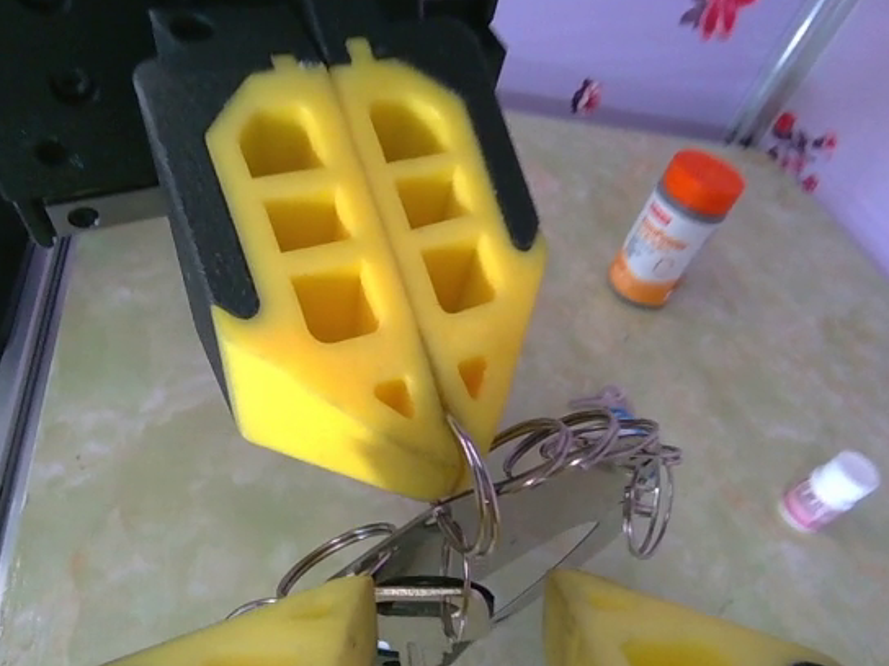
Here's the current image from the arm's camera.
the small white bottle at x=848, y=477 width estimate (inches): 1.0
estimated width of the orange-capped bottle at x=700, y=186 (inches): 1.9
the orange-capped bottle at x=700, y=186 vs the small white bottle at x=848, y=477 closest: small white bottle
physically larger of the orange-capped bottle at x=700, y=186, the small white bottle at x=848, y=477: orange-capped bottle
